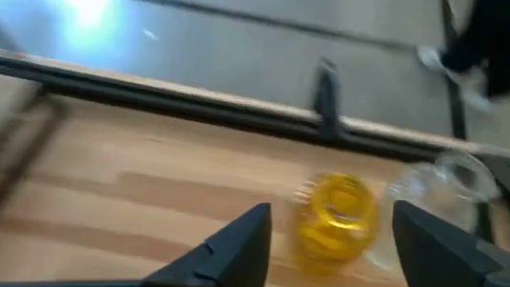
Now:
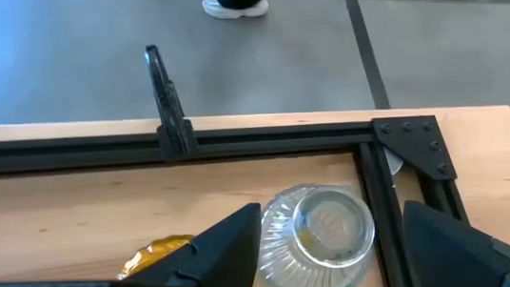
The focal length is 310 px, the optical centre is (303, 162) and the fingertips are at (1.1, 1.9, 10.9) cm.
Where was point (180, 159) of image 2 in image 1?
[328, 141]
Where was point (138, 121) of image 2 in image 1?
[302, 109]
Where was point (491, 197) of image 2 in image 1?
out of view
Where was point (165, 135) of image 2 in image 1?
[324, 122]
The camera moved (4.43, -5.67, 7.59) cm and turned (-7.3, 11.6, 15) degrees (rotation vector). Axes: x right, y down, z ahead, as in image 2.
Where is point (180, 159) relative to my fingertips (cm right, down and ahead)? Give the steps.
In image 1: (328, 141)
Lens distortion: small
With the camera's turn undone = (328, 141) rotated by (7.3, -11.6, -15) degrees = (254, 103)
Parallax in x = 254 - 180 = 74 px
Pixels from centre = 254 - 303 = -49 px
Depth = (focal length · move right - pixels from centre · move ahead) / parallax = (310 · 4.43 - (-49) · 7.59) / 74 = (1373.3 - (-371.91)) / 74 = 1745.21 / 74 = 23.6 cm
Right of the camera = (x - centre x) · depth / focal length = (180 - 303) · 23.6 / 310 = -9.4 cm
Down from the camera = (y - centre y) · depth / focal length = (159 - 162) · 23.6 / 310 = -0.2 cm
Offset = (right, down, depth) - fingertips = (-9.4, -0.2, 23.6) - (1.1, 1.9, 10.9) = (-10.5, -2.1, 12.7) cm
Between the fingers? no
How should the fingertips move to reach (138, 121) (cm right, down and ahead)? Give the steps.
In image 1: (302, 109)
Lens distortion: small
With the camera's turn undone = (302, 109) rotated by (7.3, -11.6, -15) degrees = (218, 76)
Parallax in x = 218 - 138 = 80 px
Pixels from centre = 218 - 303 = -85 px
Depth = (focal length · move right - pixels from centre · move ahead) / parallax = (310 · 4.43 - (-85) · 7.59) / 80 = (1373.3 - (-645.15)) / 80 = 2018.45 / 80 = 25.2 cm
Right of the camera = (x - centre x) · depth / focal length = (138 - 303) · 25.2 / 310 = -13.4 cm
Down from the camera = (y - centre y) · depth / focal length = (121 - 162) · 25.2 / 310 = -3.3 cm
Offset = (right, down, depth) - fingertips = (-13.4, -3.3, 25.2) - (1.1, 1.9, 10.9) = (-14.5, -5.2, 14.3) cm
Between the fingers? no
